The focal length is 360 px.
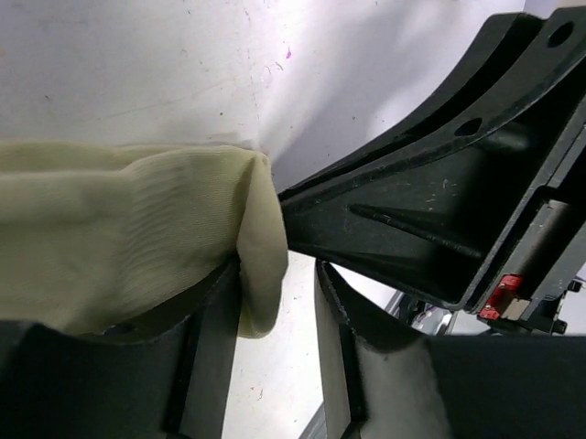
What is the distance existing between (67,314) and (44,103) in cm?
5.5

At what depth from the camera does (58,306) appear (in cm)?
9.5

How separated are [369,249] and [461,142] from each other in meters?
0.05

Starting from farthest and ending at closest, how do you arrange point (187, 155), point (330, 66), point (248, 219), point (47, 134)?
point (330, 66), point (248, 219), point (187, 155), point (47, 134)

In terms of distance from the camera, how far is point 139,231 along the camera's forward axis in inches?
4.18

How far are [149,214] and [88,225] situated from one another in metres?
0.02

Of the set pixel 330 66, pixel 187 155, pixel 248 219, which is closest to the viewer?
pixel 187 155

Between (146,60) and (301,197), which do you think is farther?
(301,197)

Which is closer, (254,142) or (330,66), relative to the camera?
(254,142)

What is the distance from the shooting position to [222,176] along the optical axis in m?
0.12

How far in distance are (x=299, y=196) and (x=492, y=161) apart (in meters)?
0.07

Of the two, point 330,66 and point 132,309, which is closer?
point 132,309

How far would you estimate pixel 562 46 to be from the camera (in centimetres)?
9.7

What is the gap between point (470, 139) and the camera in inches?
4.26

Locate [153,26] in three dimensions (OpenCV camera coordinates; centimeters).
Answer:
(-3.7, -5.3, 9.6)

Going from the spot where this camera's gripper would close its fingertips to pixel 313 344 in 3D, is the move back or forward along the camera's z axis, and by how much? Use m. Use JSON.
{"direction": "forward", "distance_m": 0.105}

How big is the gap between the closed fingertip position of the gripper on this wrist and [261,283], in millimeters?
15

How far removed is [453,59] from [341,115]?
0.577 feet

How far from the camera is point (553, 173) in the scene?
105 mm

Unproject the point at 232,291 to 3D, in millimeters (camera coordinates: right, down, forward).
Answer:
(-20, 24, 122)

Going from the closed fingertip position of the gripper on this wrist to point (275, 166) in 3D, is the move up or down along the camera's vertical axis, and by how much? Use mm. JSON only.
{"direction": "up", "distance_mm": 42}

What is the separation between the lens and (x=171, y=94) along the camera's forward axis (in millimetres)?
107

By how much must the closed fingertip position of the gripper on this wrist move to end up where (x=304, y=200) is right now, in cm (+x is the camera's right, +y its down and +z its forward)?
(1.1, -2.5, -2.0)

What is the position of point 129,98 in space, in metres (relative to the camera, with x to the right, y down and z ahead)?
(-0.044, -0.034, 0.097)

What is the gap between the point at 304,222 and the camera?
130 mm

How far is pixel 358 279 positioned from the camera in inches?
11.20
